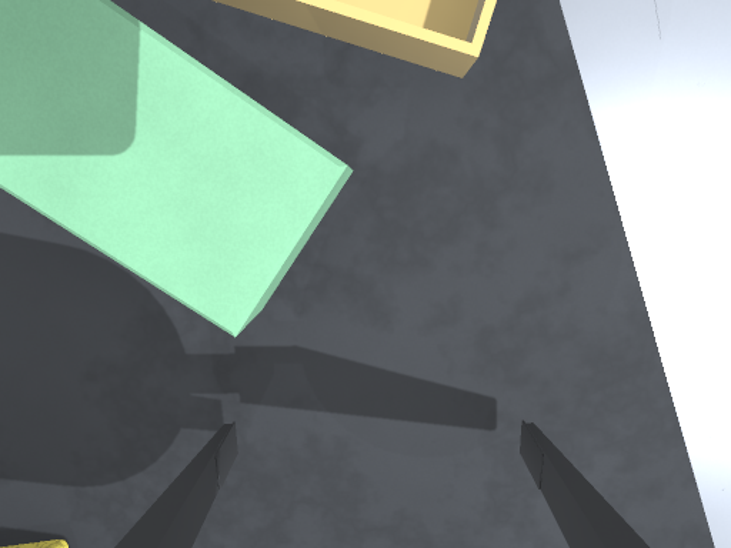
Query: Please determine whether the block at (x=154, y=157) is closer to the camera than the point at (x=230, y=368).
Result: yep
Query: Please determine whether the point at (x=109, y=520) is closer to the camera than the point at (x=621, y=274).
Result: nope
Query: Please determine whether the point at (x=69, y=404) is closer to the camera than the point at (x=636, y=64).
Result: nope
